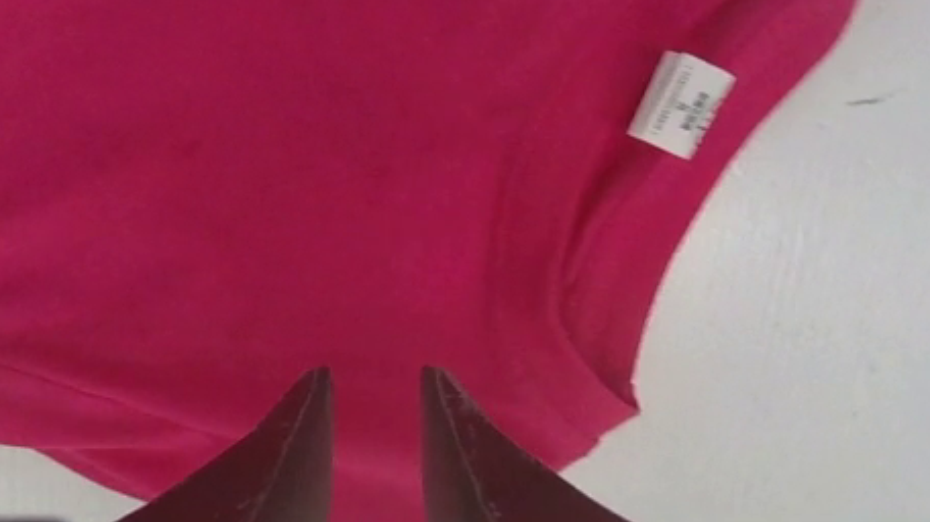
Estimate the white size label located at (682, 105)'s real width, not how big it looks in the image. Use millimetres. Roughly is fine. 20 mm
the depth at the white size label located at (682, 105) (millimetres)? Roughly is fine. 212 mm
